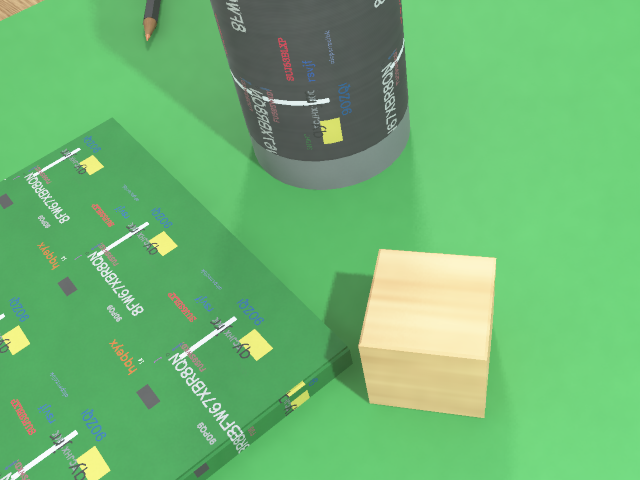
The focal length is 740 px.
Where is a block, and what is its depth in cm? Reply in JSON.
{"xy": [429, 331], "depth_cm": 19.4}
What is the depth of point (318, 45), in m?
0.230
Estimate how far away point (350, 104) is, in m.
0.250
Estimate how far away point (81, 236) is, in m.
0.269
